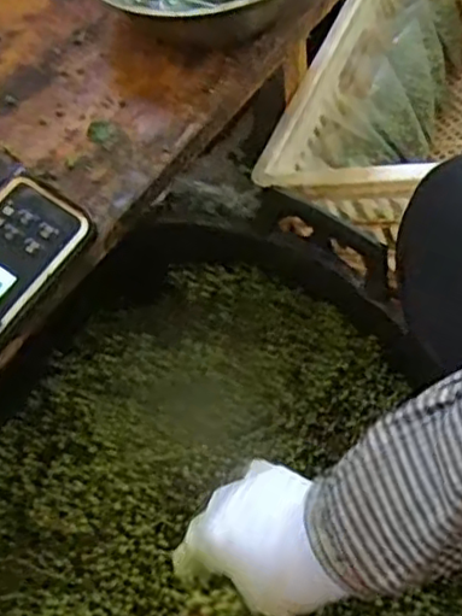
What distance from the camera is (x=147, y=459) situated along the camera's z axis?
1.938 ft

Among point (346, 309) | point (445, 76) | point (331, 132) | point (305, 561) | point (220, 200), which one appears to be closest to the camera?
point (305, 561)

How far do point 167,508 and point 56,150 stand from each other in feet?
0.918

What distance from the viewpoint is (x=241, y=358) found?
2.072 ft

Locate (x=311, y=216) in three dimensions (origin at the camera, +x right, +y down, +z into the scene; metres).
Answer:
(0.062, -0.070, 0.585)

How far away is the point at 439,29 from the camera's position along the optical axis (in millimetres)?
860

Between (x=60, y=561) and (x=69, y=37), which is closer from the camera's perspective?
(x=60, y=561)

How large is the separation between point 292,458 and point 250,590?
18.4 cm

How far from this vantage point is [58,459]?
24.17 inches

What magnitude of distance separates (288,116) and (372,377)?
10.53 inches

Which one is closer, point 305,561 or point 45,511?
point 305,561

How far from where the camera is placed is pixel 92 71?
61.9 centimetres

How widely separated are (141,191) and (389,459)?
26.3cm

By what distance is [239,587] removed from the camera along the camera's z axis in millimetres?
424

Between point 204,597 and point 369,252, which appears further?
point 369,252

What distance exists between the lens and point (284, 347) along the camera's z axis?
0.633m

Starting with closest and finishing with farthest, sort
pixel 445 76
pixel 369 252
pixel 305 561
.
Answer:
1. pixel 305 561
2. pixel 369 252
3. pixel 445 76

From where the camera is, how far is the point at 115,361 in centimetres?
66.0

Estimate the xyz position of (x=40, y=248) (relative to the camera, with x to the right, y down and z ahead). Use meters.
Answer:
(-0.121, -0.038, 0.495)

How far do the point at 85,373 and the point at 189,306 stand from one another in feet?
0.357

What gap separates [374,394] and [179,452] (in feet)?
0.531

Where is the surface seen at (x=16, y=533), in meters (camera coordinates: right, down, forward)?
(-0.165, 0.174, 0.602)

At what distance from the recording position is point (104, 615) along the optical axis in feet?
1.810
